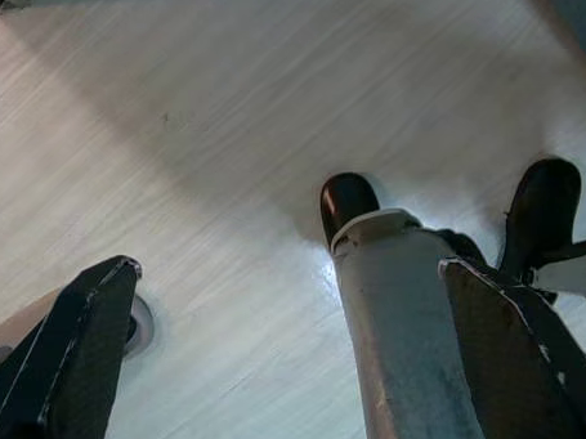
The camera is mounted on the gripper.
Query: Compute the depth of point x=27, y=344 in camera coordinates. [mm] No need to be exact. Format: JSON
Result: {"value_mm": 76}
Query: How much distance separates the camera from the pale wooden floor located at x=160, y=103? [mm] No need to be exact. Format: JSON
Result: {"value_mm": 614}
Query: how far away is point x=482, y=417 from the camera in this shot
[mm] No need to be exact. Format: JSON
Result: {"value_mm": 100}
Query: Can you measure the pale wooden floor located at x=160, y=103 to point x=482, y=417? [mm] No need to be exact. Format: JSON
Result: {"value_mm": 576}
Query: From where this photo was taken, how far away is point x=206, y=31? [mm] No need to be exact. Format: JSON
Result: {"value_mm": 600}
